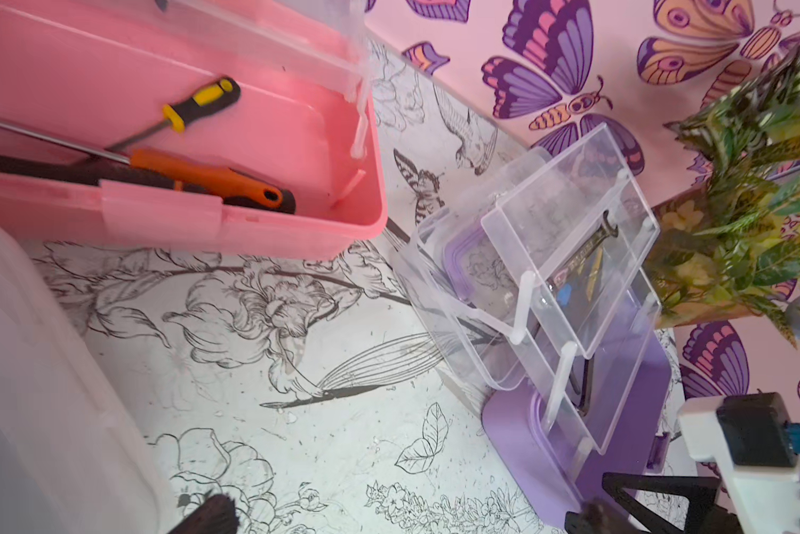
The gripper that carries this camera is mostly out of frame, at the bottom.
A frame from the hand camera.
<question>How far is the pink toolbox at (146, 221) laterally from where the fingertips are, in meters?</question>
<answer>left by 0.126</answer>
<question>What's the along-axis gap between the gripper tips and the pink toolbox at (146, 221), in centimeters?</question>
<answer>11.0</answer>
